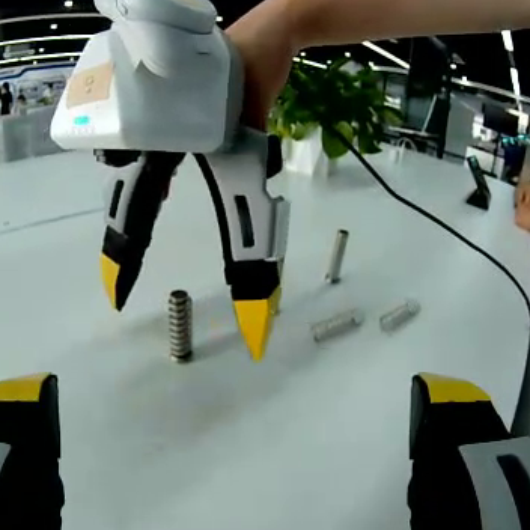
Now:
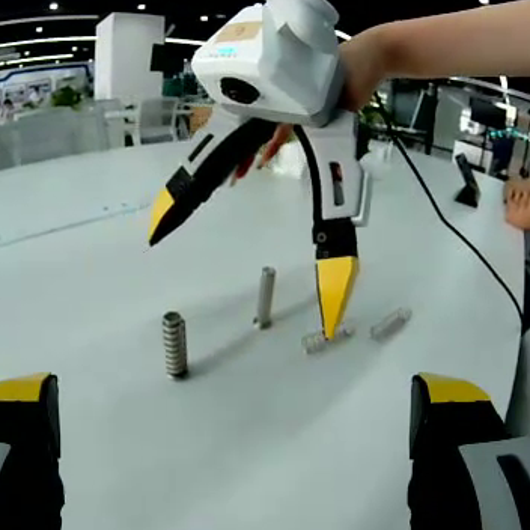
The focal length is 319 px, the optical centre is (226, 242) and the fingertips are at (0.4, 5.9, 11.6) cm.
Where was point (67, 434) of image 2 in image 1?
[65, 433]
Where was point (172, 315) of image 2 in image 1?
[179, 293]
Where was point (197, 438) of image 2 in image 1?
[199, 422]
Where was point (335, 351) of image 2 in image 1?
[342, 341]
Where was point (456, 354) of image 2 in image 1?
[465, 350]
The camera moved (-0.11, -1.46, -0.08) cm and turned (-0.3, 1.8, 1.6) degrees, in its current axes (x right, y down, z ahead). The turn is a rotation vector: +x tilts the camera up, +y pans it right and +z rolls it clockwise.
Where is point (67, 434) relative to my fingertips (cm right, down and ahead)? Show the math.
In image 1: (65, 433)
Lens distortion: too large to triangulate
Depth by eye ≈ 16.7 cm
Right of the camera ≈ -10.8 cm
Down from the camera ≈ 13.0 cm
Offset = (right, down, depth) − fingertips = (-10.8, 13.0, 16.7) − (0.4, 5.9, 11.6) = (-11.2, 7.1, 5.1) cm
Between the fingers? no
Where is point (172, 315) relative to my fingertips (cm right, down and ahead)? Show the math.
In image 1: (179, 293)
Lens distortion: small
Without the rotation = (179, 293) rotated by (0.3, -1.8, -1.6) degrees = (170, 293)
Shift in y = 293 − 315 = -22 px
Pixels from centre = 293 − 242 = 51 px
Depth = (focal length × move down − pixels from centre × move ahead) ÷ shift = (319 × (-1.46) − 51 × (-0.08)) ÷ (-22) = (-465.74 − (-4.08)) ÷ (-22) = -461.66 ÷ (-22) = 21.0 cm
Right of the camera ≈ -3.7 cm
Down from the camera ≈ 5.0 cm
Offset = (right, down, depth) − fingertips = (-3.7, 5.0, 21.0) − (0.4, 5.9, 11.6) = (-4.1, -0.9, 9.4) cm
Between the fingers? no
